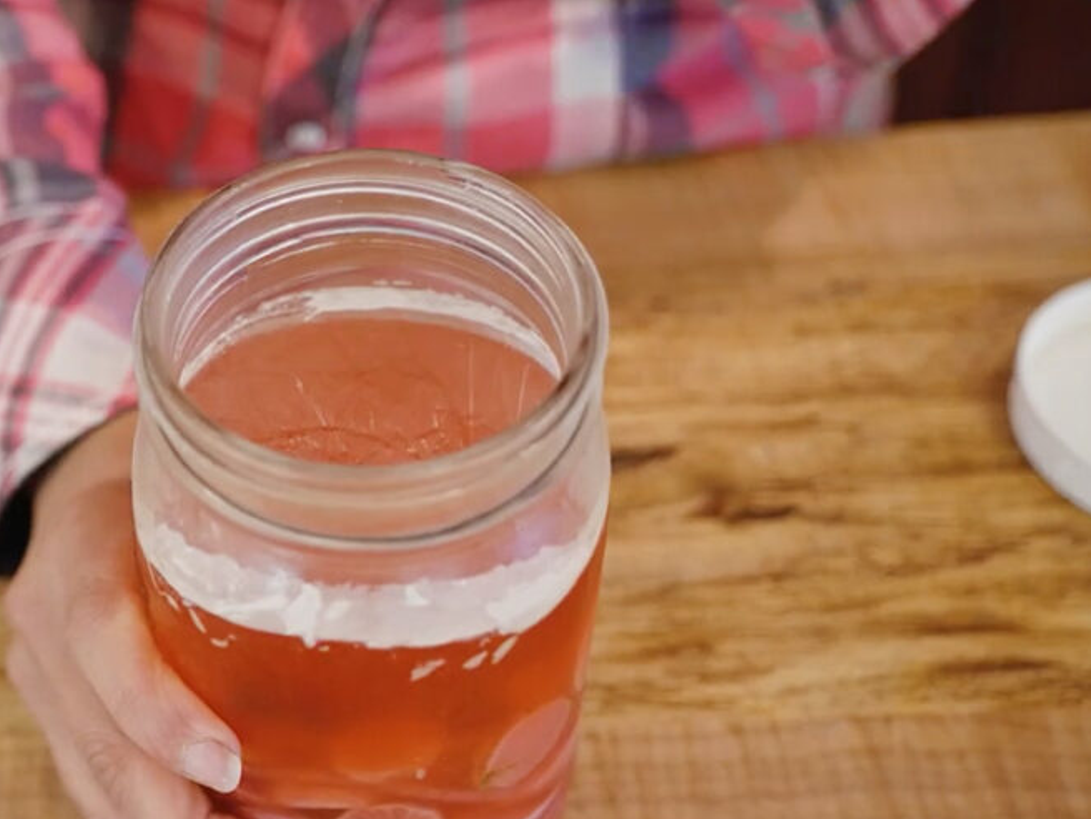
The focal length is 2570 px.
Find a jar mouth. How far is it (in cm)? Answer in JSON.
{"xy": [321, 193], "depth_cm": 51.3}
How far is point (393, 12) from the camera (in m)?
0.799
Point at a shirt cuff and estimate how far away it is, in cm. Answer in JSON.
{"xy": [27, 358], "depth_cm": 64.5}
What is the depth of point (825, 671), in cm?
59.6
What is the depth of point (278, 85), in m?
0.790
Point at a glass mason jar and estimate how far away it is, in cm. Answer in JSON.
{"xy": [378, 533], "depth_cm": 46.4}
